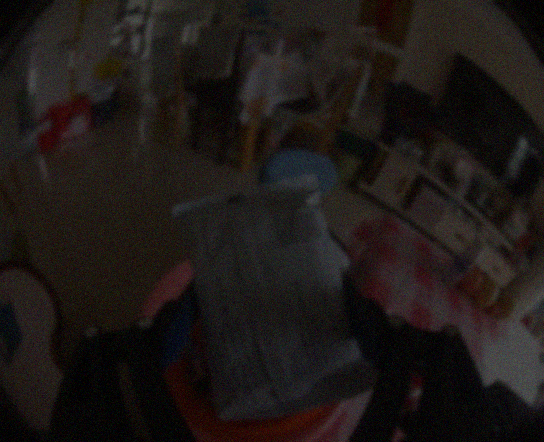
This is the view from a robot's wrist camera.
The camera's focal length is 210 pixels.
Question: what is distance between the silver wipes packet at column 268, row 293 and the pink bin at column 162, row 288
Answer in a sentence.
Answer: Measured in 3D, the distance from the silver wipes packet at column 268, row 293 to the pink bin at column 162, row 288 is 13.8 centimetres.

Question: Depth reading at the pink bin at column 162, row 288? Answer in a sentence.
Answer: The distance from the camera to the pink bin at column 162, row 288 is 17.9 centimetres.

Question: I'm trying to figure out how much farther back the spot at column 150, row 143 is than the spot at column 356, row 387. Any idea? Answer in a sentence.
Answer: The spot at column 150, row 143 is farther from the camera than the spot at column 356, row 387 by 137.7 centimetres.

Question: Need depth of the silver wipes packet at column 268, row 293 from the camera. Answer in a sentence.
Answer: Seen from the camera, the silver wipes packet at column 268, row 293 lies at a depth of 9.6 centimetres.

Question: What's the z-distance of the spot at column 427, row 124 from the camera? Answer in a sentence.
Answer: From the lens, the spot at column 427, row 124 is about 104.8 centimetres away.

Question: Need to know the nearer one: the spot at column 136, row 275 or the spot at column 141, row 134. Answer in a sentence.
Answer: Comparing how far the spot at column 136, row 275 and the spot at column 141, row 134 are from the camera, the nearer is the spot at column 136, row 275.

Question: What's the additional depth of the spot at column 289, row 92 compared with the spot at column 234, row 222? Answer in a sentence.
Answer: The depth of the spot at column 289, row 92 minus the depth of the spot at column 234, row 222 comes out to 93.8 centimetres.

